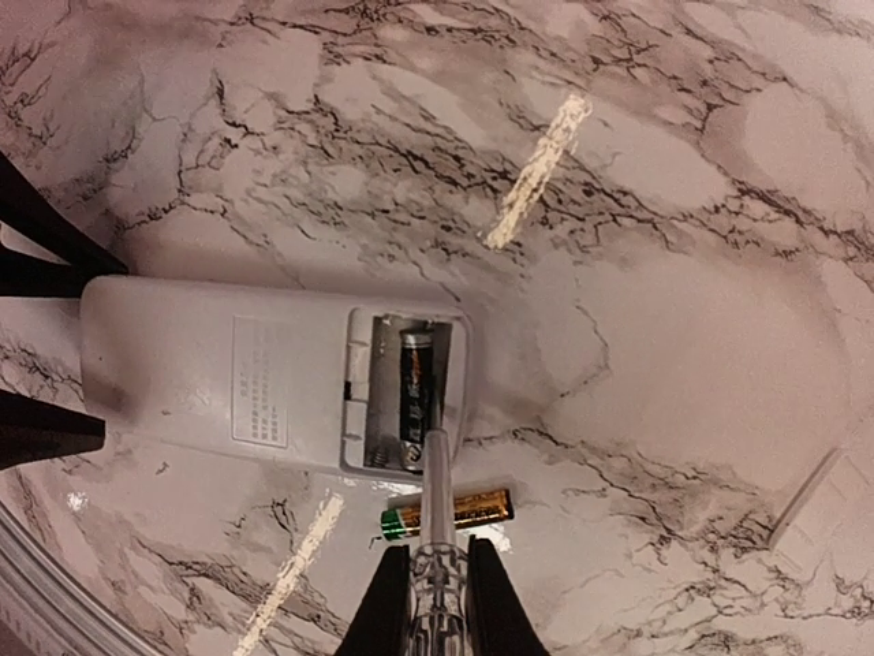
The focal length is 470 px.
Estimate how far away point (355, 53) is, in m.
0.14
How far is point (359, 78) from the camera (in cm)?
13.7
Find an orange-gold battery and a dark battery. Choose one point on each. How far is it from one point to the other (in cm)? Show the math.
Orange-gold battery: at (484, 509), depth ~ 13.7 cm
Dark battery: at (417, 342), depth ~ 13.2 cm
Difference in the image plane ~ 5.6 cm
Depth difference = 13.7 - 13.2 = 0.5 cm
Total distance = sqrt(difference in the image plane**2 + depth difference**2) = sqrt(5.6**2 + 0.5**2) = 5.6 cm
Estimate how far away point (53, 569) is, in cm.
17.7
